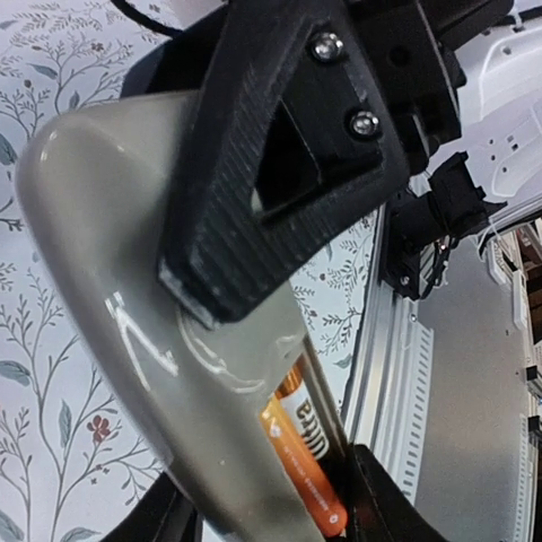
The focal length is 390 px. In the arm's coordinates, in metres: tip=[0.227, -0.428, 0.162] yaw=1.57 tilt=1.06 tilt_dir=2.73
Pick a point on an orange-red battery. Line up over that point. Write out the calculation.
Orange-red battery: pixel (304, 471)
Going straight down, the gripper lands at: (273, 464)
Gap right in the picture ≈ -0.005 m (measured parallel to the ground, though from here the point appears right of the landing spot)
Gap up in the picture ≈ -0.001 m
Picture right, in the arm's axes = (cos(yaw), sin(yaw)) = (cos(1.57), sin(1.57)) = (0.001, 1.000)
Picture up, in the arm's axes = (-sin(yaw), cos(yaw)) = (-1.000, 0.001)
Move = gap right × picture right + gap up × picture up = -0.005 × (0.001, 1.000) + (-0.001) × (-1.000, 0.001) = (0.001, -0.005) m
Target = tip + move = (0.227, -0.428) + (0.001, -0.005) = (0.228, -0.433) m
Distance to move = √(0.001² + (-0.005)²) = 0.005 m
Lined up already (within 0.02 m)? 0.005 < 0.02, so yes
